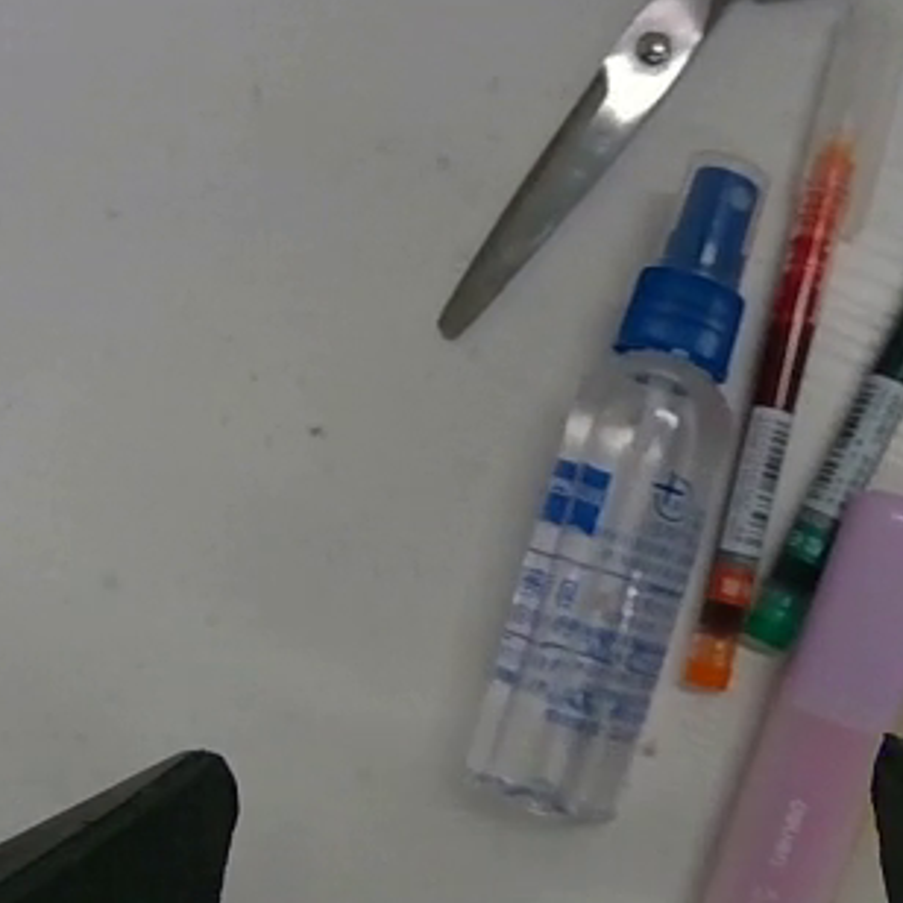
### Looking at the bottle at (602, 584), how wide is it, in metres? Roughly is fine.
Around 0.03 m.

